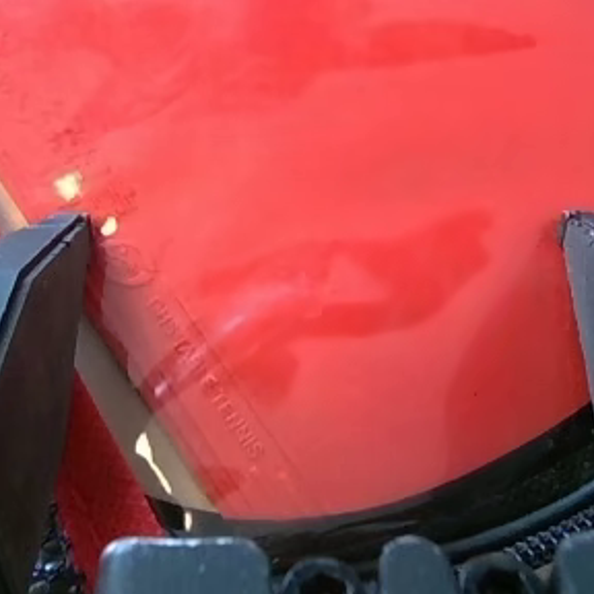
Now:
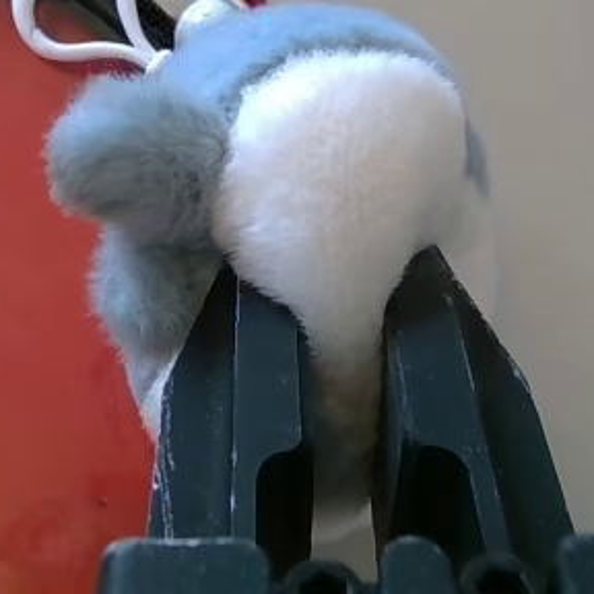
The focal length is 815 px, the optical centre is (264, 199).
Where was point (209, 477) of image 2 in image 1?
on the gripper
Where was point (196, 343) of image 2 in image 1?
on the gripper
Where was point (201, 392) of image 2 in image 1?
on the gripper
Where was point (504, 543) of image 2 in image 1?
on the gripper
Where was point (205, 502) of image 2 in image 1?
on the gripper
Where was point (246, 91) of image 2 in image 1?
out of view
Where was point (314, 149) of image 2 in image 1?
out of view
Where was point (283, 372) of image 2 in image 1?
on the gripper
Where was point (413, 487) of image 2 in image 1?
on the gripper
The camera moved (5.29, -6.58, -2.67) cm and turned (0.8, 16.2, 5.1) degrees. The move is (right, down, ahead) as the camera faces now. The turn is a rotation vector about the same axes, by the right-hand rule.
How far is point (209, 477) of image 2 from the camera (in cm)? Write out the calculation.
Same point in image 1: it moves with the camera, so can't triangulate
Depth by eye ≈ 8.0 cm
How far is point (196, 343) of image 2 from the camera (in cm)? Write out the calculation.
Same point in image 1: it moves with the camera, so can't triangulate
Depth by eye ≈ 9.6 cm
